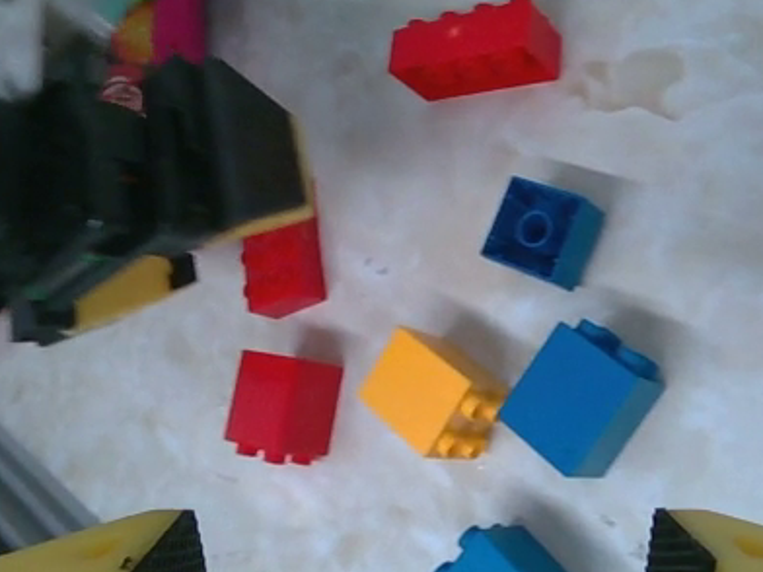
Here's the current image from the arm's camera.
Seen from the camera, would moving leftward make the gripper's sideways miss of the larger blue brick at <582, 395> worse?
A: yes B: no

A

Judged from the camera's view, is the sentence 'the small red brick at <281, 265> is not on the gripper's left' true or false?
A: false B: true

A

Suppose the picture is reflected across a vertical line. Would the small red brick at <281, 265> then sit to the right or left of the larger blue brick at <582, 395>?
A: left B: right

B

